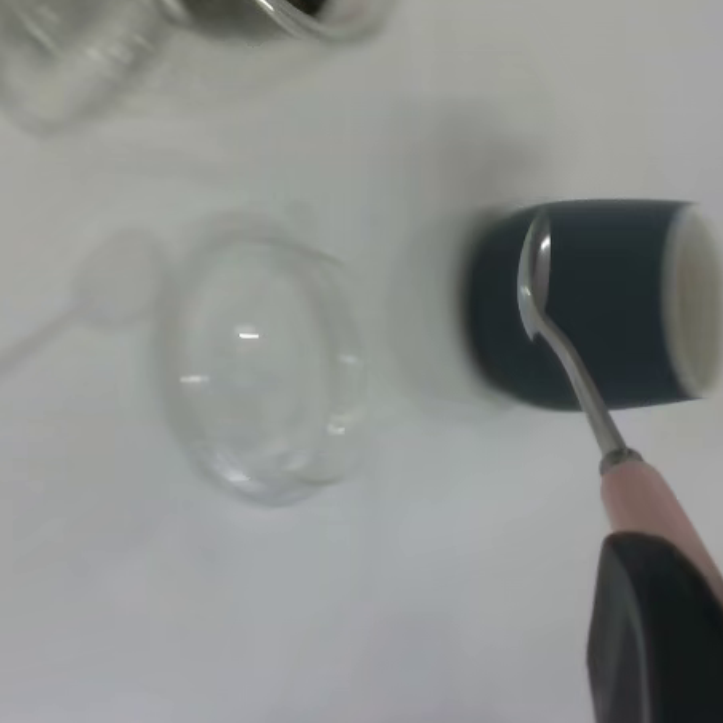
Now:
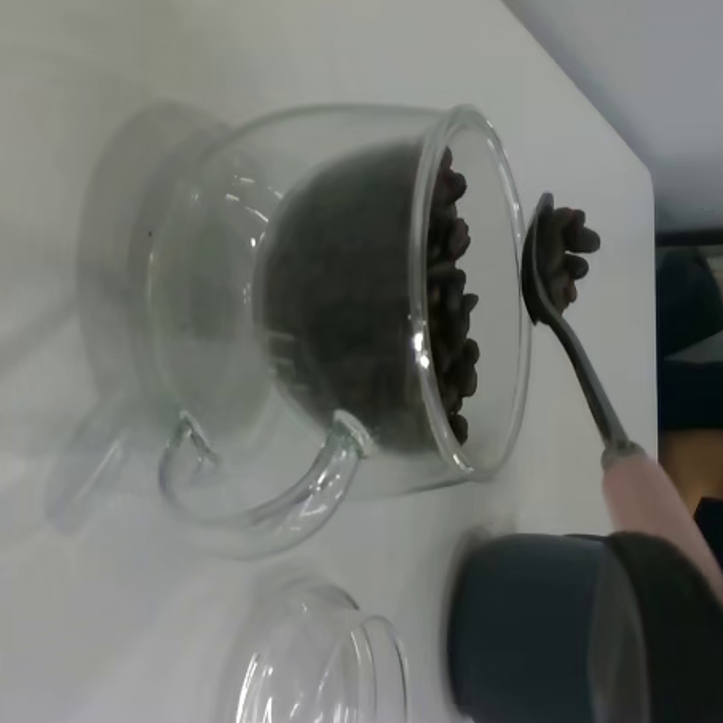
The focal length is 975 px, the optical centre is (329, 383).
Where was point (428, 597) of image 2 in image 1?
[443, 269]
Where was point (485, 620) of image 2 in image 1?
[503, 284]
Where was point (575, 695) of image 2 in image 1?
[591, 341]
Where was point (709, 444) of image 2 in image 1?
out of view
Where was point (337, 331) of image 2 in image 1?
out of view
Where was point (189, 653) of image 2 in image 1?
[126, 287]
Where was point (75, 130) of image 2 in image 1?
out of view
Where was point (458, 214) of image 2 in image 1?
out of view
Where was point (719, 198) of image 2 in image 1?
out of view
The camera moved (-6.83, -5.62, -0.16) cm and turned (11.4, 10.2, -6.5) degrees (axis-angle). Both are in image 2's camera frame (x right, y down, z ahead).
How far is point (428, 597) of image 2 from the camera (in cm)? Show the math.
Same point in image 1: (443, 269)
Lens distortion: small
With the camera's turn undone = (443, 269) rotated by (-11.4, -10.2, 6.5) degrees = (270, 468)
Parallax in x = 270 - 428 = -158 px
Pixels from centre = 270 - 329 = -59 px
Depth = (focal length × move right - pixels from centre × move ahead) / parallax = (975 × (-6.83) - (-59) × (-0.16)) / (-158) = (-6659.25 - 9.44) / (-158) = -6668.69 / (-158) = 42.2 cm
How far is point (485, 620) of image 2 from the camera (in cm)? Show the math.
Same point in image 1: (503, 284)
Lens distortion: small
With the camera's turn undone = (503, 284) rotated by (-11.4, -10.2, 6.5) degrees = (326, 489)
Parallax in x = 326 - 485 = -159 px
Pixels from centre = 326 - 329 = -3 px
Depth = (focal length × move right - pixels from centre × move ahead) / parallax = (975 × (-6.83) - (-3) × (-0.16)) / (-159) = (-6659.25 - 0.48) / (-159) = -6659.73 / (-159) = 41.9 cm
